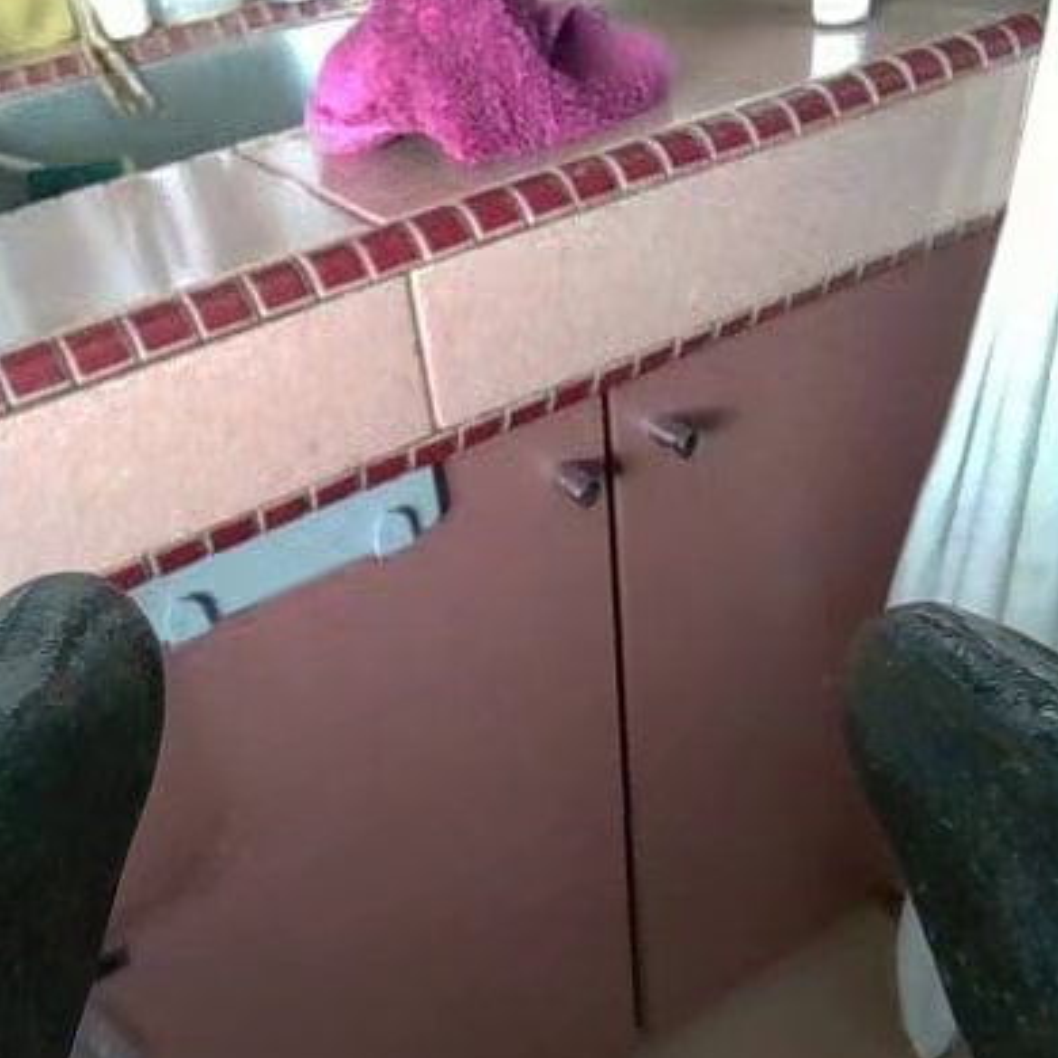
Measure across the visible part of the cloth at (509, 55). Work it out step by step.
Physical span ≈ 13.3 cm
Edge pixels: (324, 55), (668, 55)
Span in pixels = 668 - 324 = 344 px
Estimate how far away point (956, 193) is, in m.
0.46
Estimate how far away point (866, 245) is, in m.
0.45
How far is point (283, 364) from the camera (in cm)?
35.4
